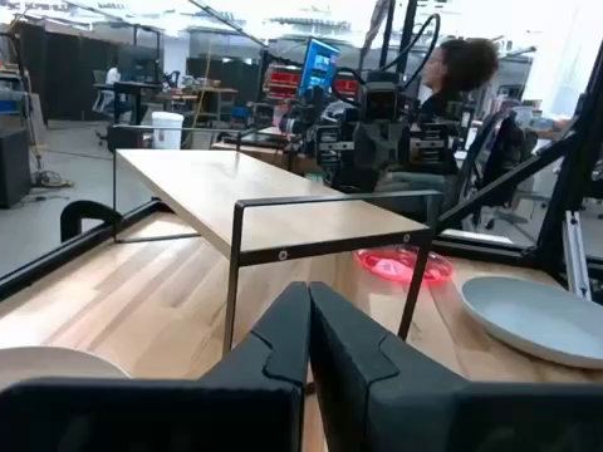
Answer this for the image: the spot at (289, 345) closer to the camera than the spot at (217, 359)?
yes
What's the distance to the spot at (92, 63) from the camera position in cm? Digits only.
476.5
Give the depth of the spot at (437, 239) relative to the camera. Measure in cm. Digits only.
77.0
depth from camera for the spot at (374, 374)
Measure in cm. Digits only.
6.1
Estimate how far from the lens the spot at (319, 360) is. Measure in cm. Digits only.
8.5
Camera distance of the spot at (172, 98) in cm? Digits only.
494.4
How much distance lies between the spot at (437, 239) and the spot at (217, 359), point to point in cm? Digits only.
51.6
